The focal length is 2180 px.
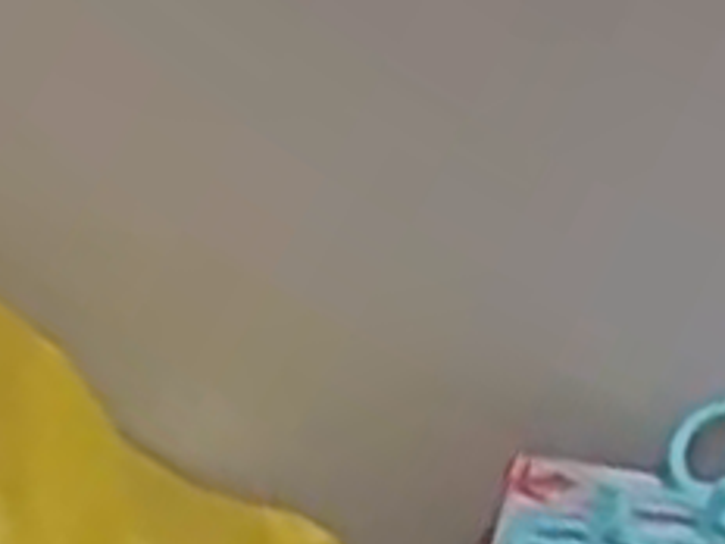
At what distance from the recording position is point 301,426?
833mm

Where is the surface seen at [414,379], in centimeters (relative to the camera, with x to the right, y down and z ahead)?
(1.8, 3.8, 77.1)

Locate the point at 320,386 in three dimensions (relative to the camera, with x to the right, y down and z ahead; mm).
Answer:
(-16, 42, 805)

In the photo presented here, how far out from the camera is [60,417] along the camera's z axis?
2.216 ft

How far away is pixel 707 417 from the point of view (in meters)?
0.699

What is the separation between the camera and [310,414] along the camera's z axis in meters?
0.824

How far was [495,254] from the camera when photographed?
67.3cm

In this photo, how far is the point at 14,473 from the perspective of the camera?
61.4 centimetres

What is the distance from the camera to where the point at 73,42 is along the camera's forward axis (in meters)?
0.439

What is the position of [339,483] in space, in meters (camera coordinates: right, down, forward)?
(-0.009, 0.083, 0.856)

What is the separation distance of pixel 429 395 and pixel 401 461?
0.184 feet

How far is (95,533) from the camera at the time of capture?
0.627m

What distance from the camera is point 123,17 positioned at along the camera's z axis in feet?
1.318
